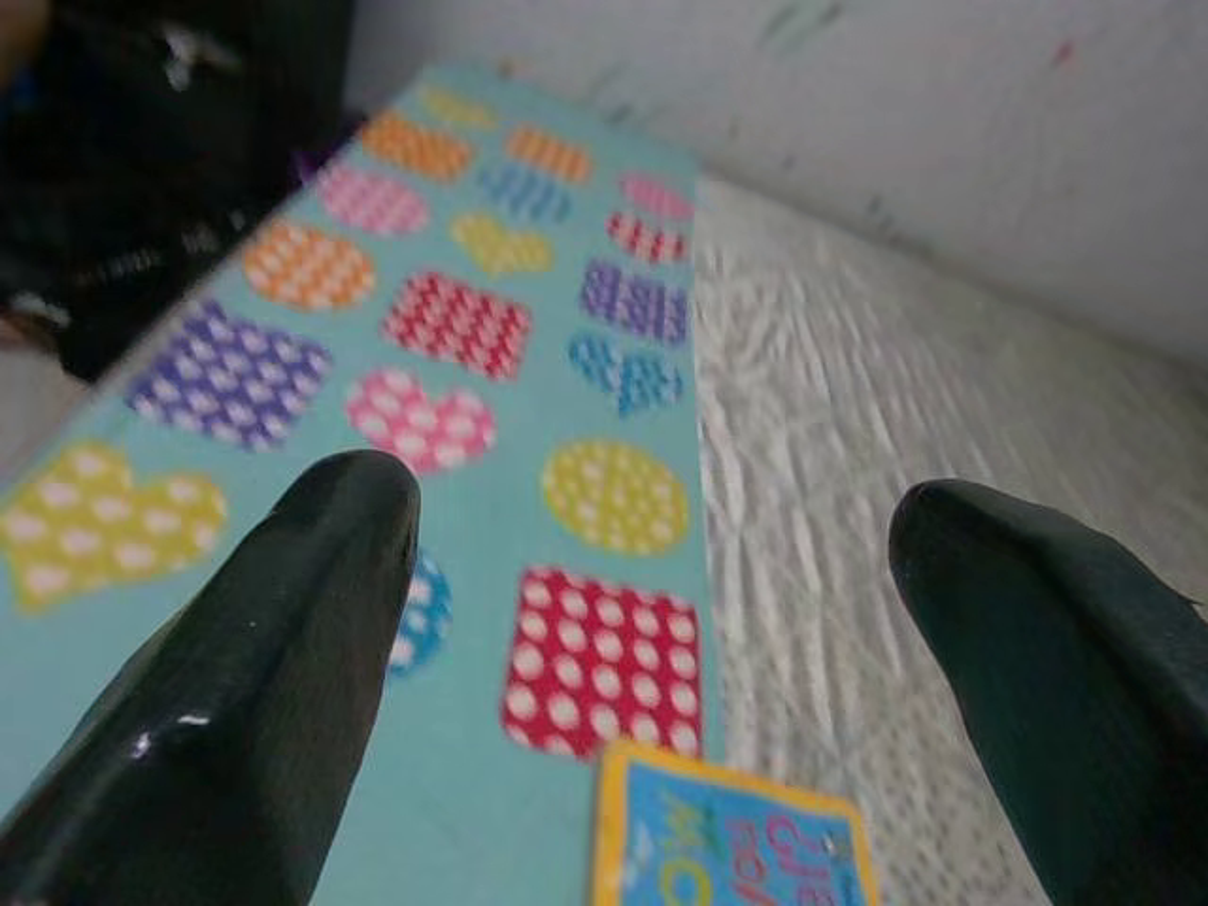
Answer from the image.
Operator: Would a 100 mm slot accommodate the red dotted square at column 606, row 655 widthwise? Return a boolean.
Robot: false
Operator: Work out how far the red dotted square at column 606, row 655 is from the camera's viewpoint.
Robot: 529 mm
